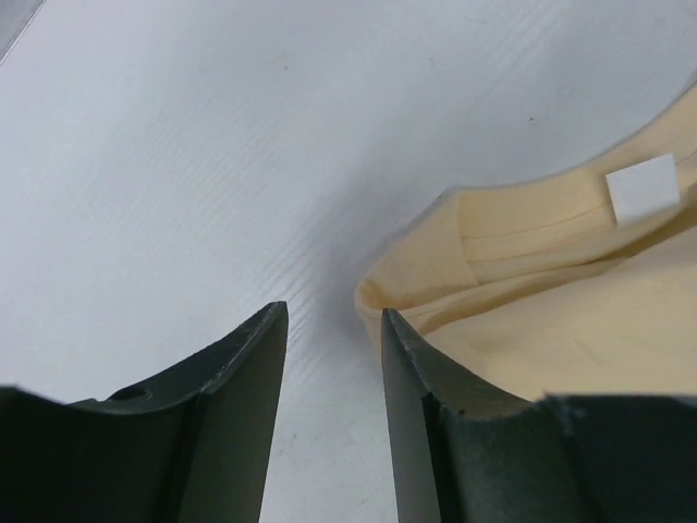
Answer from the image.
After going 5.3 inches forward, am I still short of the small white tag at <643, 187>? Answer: no
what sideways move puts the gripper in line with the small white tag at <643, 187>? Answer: It's 13.3 centimetres to the right.
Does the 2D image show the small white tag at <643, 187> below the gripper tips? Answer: No.
